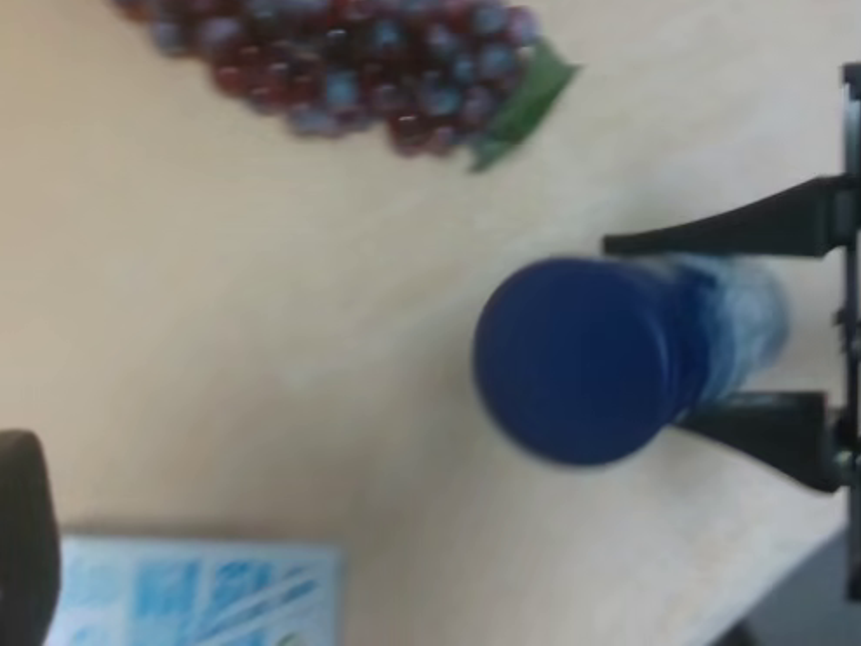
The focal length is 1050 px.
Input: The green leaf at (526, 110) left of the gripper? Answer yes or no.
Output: no
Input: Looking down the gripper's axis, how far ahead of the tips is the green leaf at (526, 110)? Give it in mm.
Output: 368 mm
